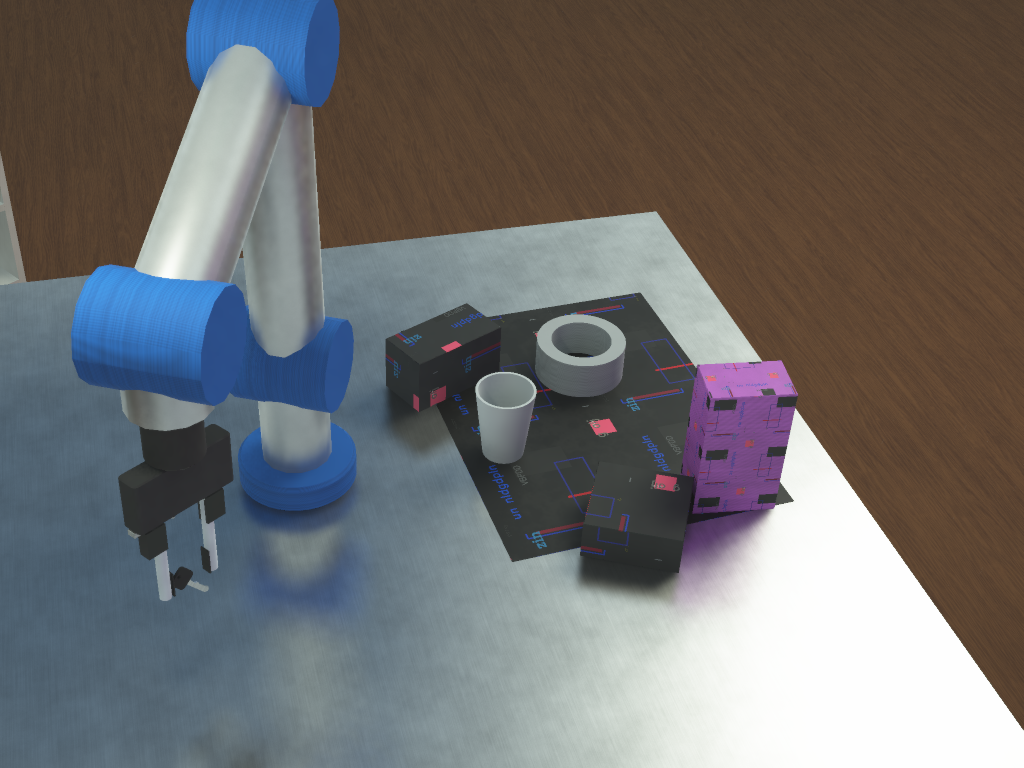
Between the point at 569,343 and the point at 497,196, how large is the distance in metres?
1.80

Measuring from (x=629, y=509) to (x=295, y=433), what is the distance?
37.2 cm

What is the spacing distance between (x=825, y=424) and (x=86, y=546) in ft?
5.75

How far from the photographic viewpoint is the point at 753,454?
1.54 metres

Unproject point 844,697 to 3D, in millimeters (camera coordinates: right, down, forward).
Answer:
(327, 309, 1383)

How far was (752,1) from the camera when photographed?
465.1 centimetres

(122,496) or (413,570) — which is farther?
(413,570)

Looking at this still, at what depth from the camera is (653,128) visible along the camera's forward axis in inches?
153.15

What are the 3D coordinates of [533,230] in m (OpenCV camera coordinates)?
(0.032, -0.226, 2.064)

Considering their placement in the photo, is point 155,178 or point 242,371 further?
point 155,178

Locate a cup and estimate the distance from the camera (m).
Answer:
(504,414), 1.585 m

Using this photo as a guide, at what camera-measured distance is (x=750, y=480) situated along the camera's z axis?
1566 millimetres

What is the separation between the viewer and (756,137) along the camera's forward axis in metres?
3.87

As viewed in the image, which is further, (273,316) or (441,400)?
(441,400)

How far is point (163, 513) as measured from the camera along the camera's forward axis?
4.037 feet

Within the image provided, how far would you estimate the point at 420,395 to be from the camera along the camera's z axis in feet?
5.57

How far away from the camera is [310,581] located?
147.9cm

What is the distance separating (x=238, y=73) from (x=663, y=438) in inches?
28.08
